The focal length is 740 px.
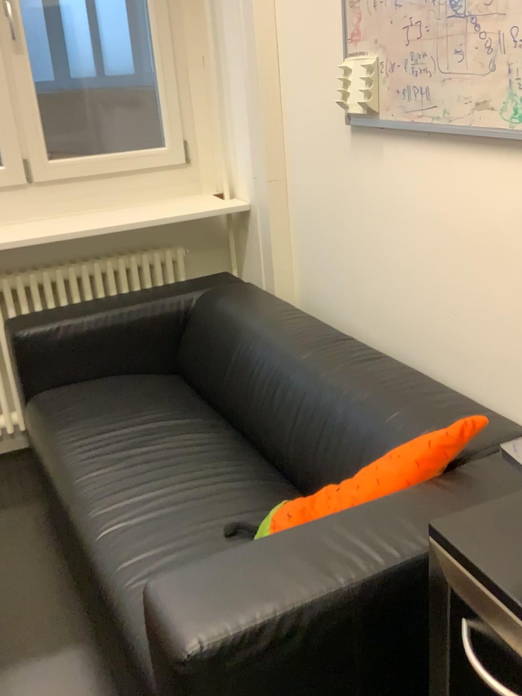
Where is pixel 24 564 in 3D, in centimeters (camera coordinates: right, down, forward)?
(-72, 66, 228)

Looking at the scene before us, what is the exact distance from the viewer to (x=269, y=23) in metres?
2.23

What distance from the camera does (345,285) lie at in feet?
7.15

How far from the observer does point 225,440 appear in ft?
6.92

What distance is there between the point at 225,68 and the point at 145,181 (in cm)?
55

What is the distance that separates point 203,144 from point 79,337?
942mm

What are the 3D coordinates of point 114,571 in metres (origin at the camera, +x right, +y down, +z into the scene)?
(-0.31, 0.47, 1.57)

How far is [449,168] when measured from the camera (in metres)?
1.60

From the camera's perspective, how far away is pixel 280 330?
7.20 feet

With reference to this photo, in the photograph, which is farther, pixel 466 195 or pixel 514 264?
pixel 466 195

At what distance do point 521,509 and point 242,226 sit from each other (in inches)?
91.3

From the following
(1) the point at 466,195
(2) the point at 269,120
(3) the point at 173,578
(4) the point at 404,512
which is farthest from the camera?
(2) the point at 269,120

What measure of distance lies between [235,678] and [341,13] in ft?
5.07

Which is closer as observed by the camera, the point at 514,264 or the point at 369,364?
the point at 514,264

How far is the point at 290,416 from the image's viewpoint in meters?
1.90

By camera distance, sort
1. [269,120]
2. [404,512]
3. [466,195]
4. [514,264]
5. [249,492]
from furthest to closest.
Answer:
[269,120] > [249,492] > [466,195] > [514,264] > [404,512]

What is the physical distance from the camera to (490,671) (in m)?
0.78

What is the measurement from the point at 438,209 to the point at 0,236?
1.60 m

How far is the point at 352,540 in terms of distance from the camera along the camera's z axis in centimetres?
124

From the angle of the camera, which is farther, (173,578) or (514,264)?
(514,264)

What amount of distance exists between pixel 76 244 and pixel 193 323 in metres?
0.55

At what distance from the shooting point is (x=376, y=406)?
1.70 meters

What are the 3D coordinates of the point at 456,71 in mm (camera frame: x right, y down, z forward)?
(397, -563, 1483)
